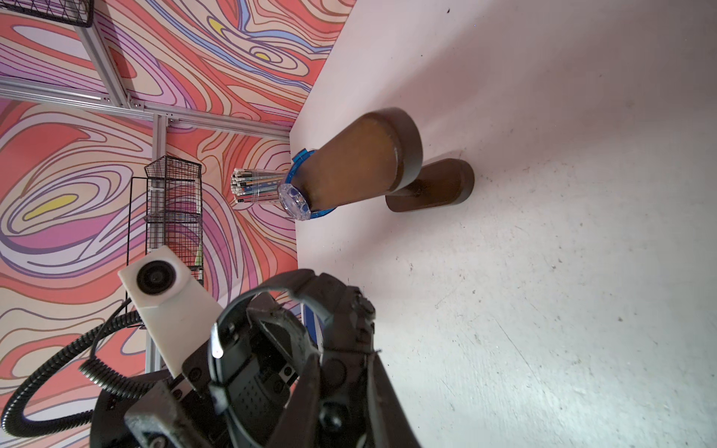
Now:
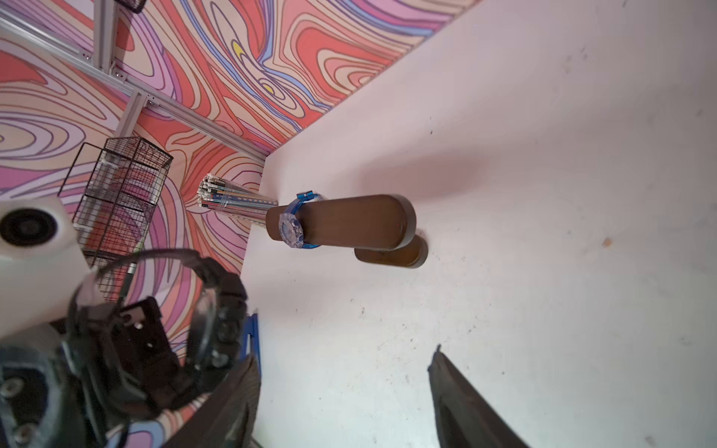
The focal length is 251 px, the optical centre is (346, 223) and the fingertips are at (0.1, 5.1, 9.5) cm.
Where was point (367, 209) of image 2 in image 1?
[352, 145]
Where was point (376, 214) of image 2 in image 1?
[362, 148]
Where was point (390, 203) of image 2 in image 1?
[372, 124]
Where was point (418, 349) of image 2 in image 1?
[484, 302]
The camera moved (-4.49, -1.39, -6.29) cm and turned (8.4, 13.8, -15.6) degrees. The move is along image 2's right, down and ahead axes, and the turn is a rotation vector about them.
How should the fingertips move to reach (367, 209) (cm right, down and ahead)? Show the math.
Match in image 1: (352, 145)
Lens distortion: small
Without the rotation = (352, 145) rotated by (-8.4, -13.8, 15.6) degrees = (308, 179)
Shift in x = 308 - 367 = -59 px
Pixels from centre = 308 - 346 = -38 px
Depth = (focal length * move right - pixels from centre * move ahead) / shift = (251 * (-4.49) - (-38) * (-6.29)) / (-59) = (-1126.99 - 239.02) / (-59) = -1366.01 / (-59) = 23.2 cm
Right of the camera = (x - centre x) * depth / focal length = (367 - 346) * 23.2 / 251 = 1.9 cm
Down from the camera = (y - centre y) * depth / focal length = (209 - 223) * 23.2 / 251 = -1.3 cm
Offset = (right, down, depth) - fingertips = (1.9, -1.3, 23.2) - (0.1, 5.1, 9.5) = (1.8, -6.4, 13.7) cm
If I closed now, would that point be between the fingertips? no
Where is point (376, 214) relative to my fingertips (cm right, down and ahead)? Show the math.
Match in image 1: (362, 148)
Lens distortion: small
Without the rotation = (362, 148) rotated by (-8.4, -13.8, 15.6) degrees = (316, 185)
Shift in x = 316 - 376 = -60 px
Pixels from centre = 316 - 346 = -30 px
Depth = (focal length * move right - pixels from centre * move ahead) / shift = (251 * (-4.49) - (-30) * (-6.29)) / (-60) = (-1126.99 - 188.7) / (-60) = -1315.69 / (-60) = 21.9 cm
Right of the camera = (x - centre x) * depth / focal length = (376 - 346) * 21.9 / 251 = 2.6 cm
Down from the camera = (y - centre y) * depth / focal length = (214 - 223) * 21.9 / 251 = -0.8 cm
Offset = (right, down, depth) - fingertips = (2.6, -0.8, 21.9) - (0.1, 5.1, 9.5) = (2.5, -5.9, 12.4) cm
If I closed now, would that point be between the fingertips? no
